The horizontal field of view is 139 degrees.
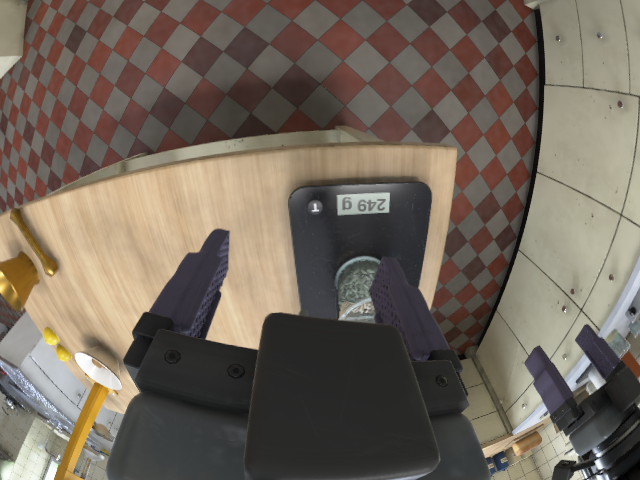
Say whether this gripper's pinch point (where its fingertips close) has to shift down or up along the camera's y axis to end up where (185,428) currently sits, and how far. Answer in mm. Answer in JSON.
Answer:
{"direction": "down", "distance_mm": 27}

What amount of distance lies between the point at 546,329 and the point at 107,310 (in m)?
1.78

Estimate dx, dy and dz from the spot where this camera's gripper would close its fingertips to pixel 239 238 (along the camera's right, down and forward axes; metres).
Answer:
(-0.093, -0.016, 0.170)

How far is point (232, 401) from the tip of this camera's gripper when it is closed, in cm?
10.8

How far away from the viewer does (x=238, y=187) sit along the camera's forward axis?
296 mm

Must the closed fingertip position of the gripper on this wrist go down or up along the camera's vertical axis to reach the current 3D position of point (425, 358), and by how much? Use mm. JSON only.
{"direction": "down", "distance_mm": 33}

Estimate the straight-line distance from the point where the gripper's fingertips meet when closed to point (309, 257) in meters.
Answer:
0.17

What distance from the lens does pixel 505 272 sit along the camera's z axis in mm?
1475

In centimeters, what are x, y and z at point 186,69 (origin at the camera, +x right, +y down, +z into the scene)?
(-58.4, -74.6, 88.8)

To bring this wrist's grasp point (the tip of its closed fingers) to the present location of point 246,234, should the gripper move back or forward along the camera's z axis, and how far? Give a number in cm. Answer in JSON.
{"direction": "forward", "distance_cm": 16.8}

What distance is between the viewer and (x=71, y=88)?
0.81 metres

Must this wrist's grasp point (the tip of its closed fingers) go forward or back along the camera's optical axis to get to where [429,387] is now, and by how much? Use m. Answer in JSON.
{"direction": "back", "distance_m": 0.091}

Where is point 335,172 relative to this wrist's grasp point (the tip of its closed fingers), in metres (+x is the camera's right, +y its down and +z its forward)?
(0.027, -0.091, 0.136)

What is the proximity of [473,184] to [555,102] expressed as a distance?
0.65 metres

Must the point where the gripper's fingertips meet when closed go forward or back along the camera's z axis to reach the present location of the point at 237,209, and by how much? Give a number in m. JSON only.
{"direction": "forward", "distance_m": 0.152}

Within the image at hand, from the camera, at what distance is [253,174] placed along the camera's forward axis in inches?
11.42

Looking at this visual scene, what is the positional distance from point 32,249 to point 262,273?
52.5 cm

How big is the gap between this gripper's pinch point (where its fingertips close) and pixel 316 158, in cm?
16.5

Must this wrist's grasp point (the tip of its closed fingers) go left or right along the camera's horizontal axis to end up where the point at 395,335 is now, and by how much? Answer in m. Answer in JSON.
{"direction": "right", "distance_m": 0.026}

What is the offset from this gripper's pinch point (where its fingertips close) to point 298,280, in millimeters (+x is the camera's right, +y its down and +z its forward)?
(-18, 38, 181)
